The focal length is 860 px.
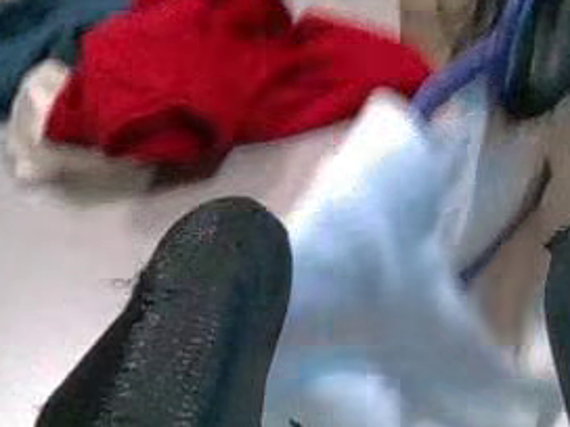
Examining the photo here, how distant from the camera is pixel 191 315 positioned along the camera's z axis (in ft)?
0.244

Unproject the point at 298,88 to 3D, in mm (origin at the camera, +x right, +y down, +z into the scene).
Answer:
(12, -108, 730)

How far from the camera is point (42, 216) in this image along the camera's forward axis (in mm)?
627

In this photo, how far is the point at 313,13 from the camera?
794 millimetres

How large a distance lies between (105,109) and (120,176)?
76 mm

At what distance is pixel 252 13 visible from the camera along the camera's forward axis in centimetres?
74.7

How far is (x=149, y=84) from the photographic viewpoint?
0.620 metres

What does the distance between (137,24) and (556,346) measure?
24.16 inches

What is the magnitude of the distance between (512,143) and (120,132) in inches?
16.25

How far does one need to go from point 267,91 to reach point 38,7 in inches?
13.05

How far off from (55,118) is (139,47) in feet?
0.277

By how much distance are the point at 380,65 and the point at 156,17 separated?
0.196 meters

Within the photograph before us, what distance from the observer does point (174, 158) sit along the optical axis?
631 mm

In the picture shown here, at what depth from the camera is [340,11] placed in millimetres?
943

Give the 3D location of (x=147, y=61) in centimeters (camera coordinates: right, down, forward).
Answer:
(-10.2, -11.4, 63.6)

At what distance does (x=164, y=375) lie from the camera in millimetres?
68

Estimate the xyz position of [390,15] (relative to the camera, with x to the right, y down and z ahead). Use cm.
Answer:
(11.7, -21.8, 91.7)

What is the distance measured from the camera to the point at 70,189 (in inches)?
25.99
